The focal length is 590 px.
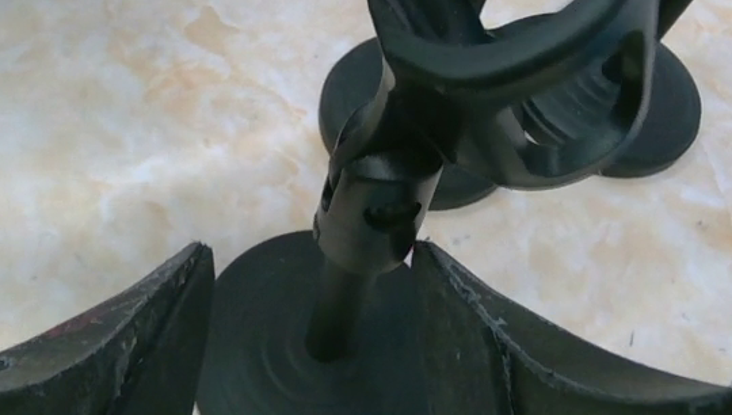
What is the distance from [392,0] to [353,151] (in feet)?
0.119

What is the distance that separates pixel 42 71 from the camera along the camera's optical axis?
0.309 m

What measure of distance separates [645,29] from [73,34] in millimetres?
330

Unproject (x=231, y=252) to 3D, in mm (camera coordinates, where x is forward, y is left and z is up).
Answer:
(276, 64, -21)

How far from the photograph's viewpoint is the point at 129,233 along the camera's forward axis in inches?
10.72

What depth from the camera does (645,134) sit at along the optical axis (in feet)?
1.070

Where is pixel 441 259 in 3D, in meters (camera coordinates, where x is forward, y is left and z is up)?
(0.130, -0.016, -0.011)

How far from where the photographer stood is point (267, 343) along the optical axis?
241mm

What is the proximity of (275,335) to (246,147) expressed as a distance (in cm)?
10.8

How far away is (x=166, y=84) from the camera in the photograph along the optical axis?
316 millimetres

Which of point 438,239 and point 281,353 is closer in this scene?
point 281,353

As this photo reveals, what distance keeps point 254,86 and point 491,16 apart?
16.3cm

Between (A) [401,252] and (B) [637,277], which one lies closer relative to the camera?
(A) [401,252]

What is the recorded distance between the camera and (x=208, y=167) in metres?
0.295

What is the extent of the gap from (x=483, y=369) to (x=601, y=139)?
43 mm

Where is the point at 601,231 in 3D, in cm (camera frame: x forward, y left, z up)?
(31.2, -12.1, -1.2)

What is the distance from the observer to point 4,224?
0.870 ft

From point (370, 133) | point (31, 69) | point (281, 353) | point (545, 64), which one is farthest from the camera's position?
point (31, 69)

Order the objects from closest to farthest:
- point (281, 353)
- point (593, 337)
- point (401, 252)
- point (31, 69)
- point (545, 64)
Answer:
point (545, 64) → point (401, 252) → point (281, 353) → point (593, 337) → point (31, 69)

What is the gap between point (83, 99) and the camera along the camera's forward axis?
0.304m

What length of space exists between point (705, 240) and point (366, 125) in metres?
0.276

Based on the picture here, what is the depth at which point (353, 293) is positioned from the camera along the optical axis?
0.586ft
